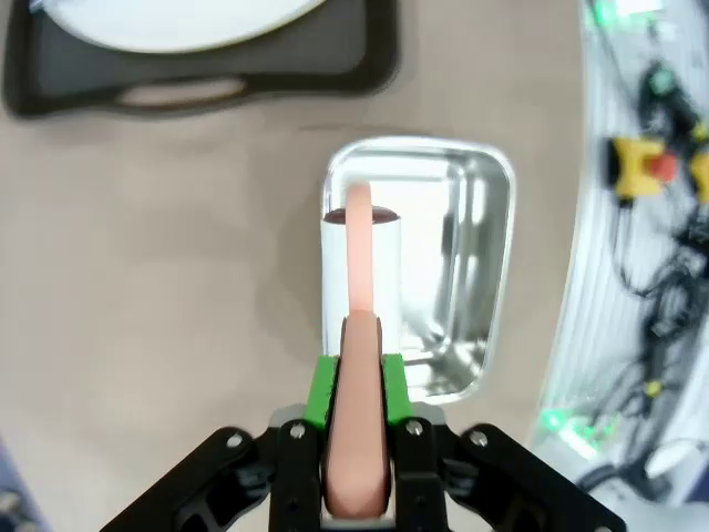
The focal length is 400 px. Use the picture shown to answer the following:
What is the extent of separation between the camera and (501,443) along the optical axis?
0.097 meters

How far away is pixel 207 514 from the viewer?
3.29 inches

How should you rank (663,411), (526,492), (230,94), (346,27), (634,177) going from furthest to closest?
(663,411), (634,177), (346,27), (230,94), (526,492)

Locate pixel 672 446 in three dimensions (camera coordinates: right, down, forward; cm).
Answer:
(79.7, 43.2, 70.3)

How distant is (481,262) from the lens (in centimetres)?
29.4

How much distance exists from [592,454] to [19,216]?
31.17 inches

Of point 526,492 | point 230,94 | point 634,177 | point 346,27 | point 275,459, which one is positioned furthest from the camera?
point 634,177

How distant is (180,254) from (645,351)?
30.97 inches

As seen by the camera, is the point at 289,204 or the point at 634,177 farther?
the point at 634,177

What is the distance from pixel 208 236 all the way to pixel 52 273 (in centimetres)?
13.9

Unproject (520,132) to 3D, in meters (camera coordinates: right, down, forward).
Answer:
(0.138, -0.115, 0.299)

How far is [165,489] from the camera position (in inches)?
3.11

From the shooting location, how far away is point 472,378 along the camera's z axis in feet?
0.964

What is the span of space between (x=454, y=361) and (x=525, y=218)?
136mm

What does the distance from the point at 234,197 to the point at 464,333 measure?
209 millimetres

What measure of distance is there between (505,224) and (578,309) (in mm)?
388

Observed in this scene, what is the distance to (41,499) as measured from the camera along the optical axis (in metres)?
0.316

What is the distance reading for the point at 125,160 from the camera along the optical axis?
0.248 meters

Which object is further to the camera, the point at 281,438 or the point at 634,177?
the point at 634,177

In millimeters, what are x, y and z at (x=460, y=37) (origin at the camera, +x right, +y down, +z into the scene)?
(83, -181, 266)

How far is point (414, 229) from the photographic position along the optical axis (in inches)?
12.01

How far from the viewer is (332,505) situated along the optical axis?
0.092 meters

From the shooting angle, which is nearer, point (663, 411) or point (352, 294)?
point (352, 294)
